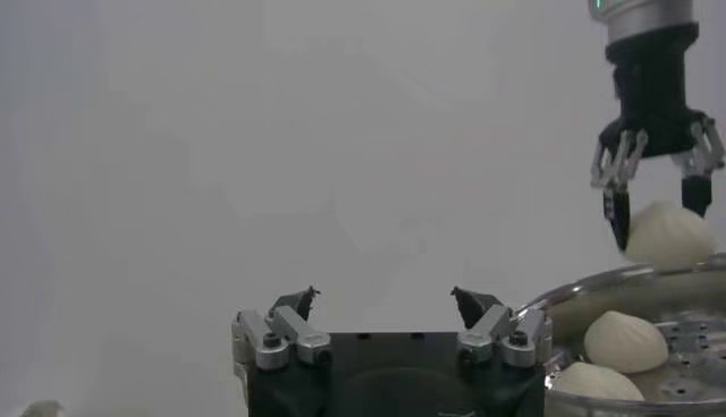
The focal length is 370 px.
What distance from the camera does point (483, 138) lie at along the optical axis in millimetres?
644

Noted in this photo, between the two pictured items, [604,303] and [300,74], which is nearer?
[604,303]

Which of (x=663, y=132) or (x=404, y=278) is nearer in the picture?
(x=663, y=132)

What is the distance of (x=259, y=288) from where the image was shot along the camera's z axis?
618 mm

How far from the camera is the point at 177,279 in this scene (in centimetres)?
60.6

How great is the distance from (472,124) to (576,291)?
0.319 m

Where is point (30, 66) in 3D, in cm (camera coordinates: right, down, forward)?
(-52.7, -22.6, 58.2)

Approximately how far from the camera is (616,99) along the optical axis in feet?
2.168

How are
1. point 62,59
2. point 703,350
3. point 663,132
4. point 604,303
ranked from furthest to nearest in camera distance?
point 62,59, point 604,303, point 703,350, point 663,132

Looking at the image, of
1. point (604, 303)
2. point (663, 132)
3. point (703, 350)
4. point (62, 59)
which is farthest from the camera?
point (62, 59)

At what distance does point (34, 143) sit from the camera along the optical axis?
0.584 meters

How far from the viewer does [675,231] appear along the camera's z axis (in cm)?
32.2

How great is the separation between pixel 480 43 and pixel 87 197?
0.699 metres

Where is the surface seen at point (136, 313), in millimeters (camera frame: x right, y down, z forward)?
(-370, 167, 600)

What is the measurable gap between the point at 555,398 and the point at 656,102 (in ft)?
0.844

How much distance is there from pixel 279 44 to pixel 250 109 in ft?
0.388

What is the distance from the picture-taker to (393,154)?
0.633 metres

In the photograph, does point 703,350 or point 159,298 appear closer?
point 703,350

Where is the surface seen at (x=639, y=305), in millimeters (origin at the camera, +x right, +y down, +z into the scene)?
(330, 115, 444)

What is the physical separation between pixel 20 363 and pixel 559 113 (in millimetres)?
980

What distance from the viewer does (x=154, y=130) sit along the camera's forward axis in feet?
1.966

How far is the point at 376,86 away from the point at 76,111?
48.3cm

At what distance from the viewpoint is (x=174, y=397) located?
60.8 cm
